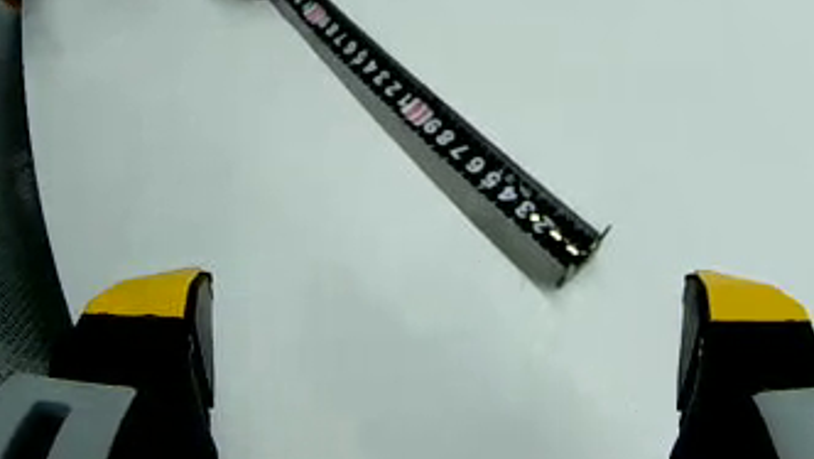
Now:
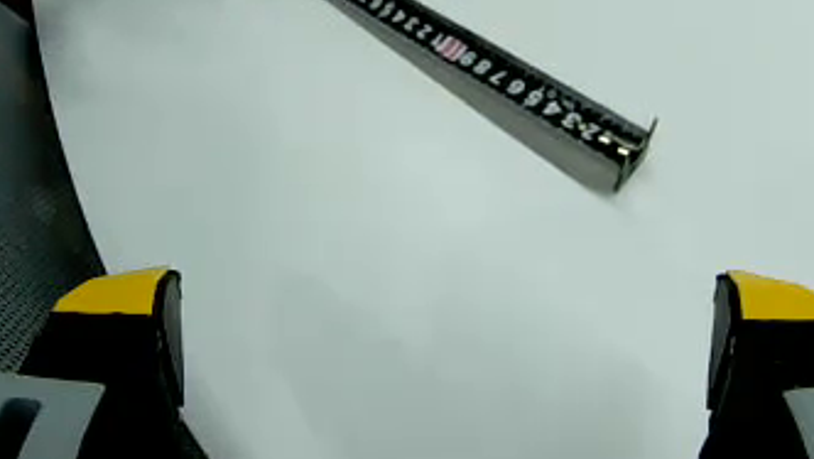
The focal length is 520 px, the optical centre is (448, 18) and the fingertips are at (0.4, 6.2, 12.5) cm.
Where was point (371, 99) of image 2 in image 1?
[331, 153]
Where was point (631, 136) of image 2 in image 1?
[583, 235]
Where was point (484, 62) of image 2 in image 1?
[447, 132]
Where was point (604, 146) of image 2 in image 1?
[553, 242]
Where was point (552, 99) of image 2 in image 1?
[510, 184]
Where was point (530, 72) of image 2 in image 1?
[492, 151]
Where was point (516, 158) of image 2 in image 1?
[468, 237]
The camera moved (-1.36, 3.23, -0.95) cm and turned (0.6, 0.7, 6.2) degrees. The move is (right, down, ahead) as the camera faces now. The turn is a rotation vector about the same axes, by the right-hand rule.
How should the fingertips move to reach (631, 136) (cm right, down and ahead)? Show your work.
In image 1: (583, 235)
Lens distortion: too large to triangulate
Depth ≈ 18.9 cm
Right of the camera ≈ 7.1 cm
Down from the camera ≈ 4.6 cm
Offset = (right, down, depth) − fingertips = (7.1, 4.6, 18.9) − (0.4, 6.2, 12.5) = (6.7, -1.6, 6.4) cm
Would closing now pinch that exact spot? no
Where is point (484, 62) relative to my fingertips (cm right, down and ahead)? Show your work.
In image 1: (447, 132)
Lens distortion: small
Corrected for the turn = (447, 132) rotated by (-0.6, -0.7, -6.2) degrees = (453, 137)
Shift in y = 137 − 62 = 75 px
Pixels from centre = 137 − 18 = 119 px
Depth = (focal length × move down − pixels from centre × move ahead) ÷ shift = (520 × 3.23 − 119 × (-0.95)) ÷ 75 = (1679.6 − (-113.05)) ÷ 75 = 1792.65 ÷ 75 = 23.9 cm
Right of the camera = (x − centre x) × depth ÷ focal length = (484 − 448) × 23.9 ÷ 520 = 1.7 cm
Down from the camera = (y − centre y) × depth ÷ focal length = (62 − 18) × 23.9 ÷ 520 = 2.0 cm
Offset = (right, down, depth) − fingertips = (1.7, 2.0, 23.9) − (0.4, 6.2, 12.5) = (1.3, -4.2, 11.4) cm
Would closing now pinch that exact spot? no
